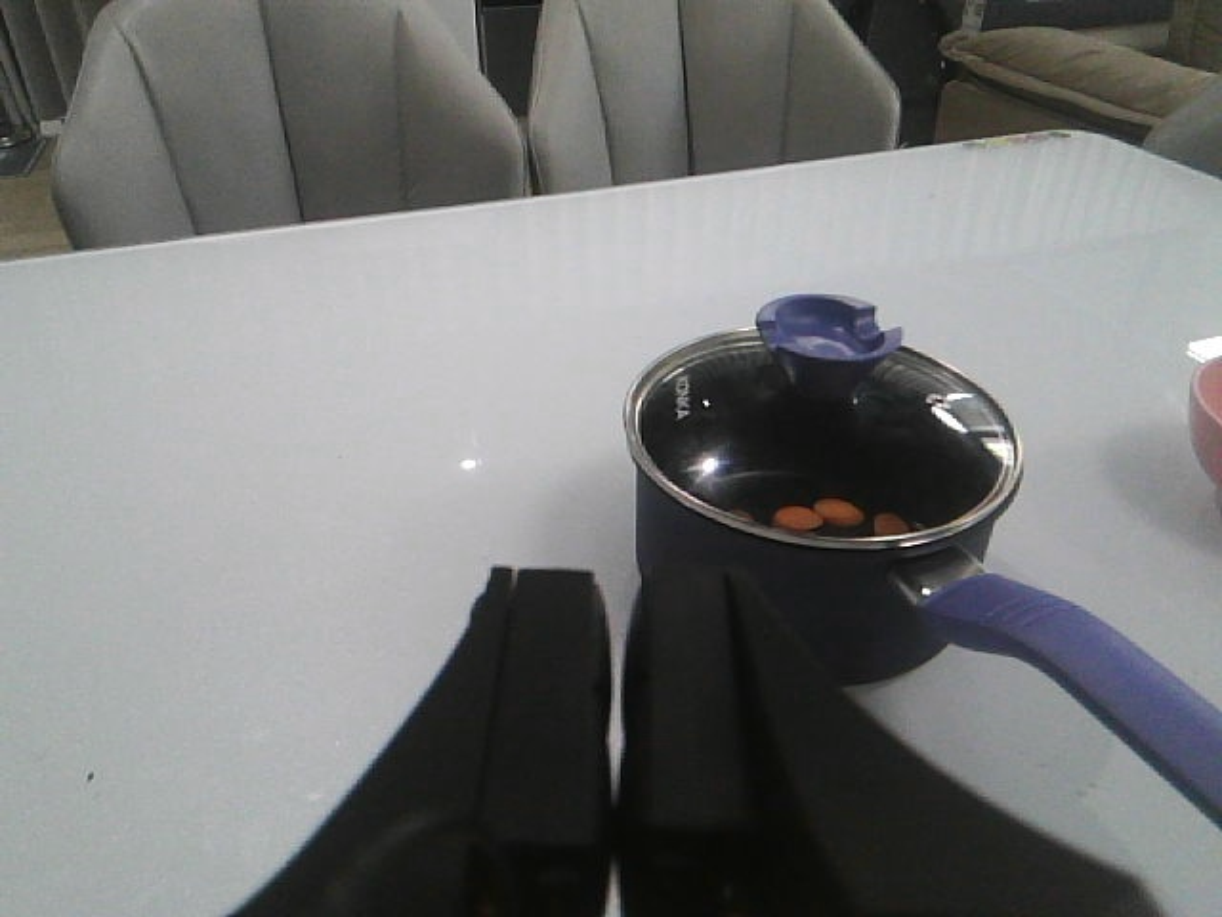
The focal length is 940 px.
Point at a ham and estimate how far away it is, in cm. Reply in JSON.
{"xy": [839, 512], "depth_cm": 46.3}
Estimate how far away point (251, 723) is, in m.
0.397
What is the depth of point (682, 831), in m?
0.077
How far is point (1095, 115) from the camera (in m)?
1.421
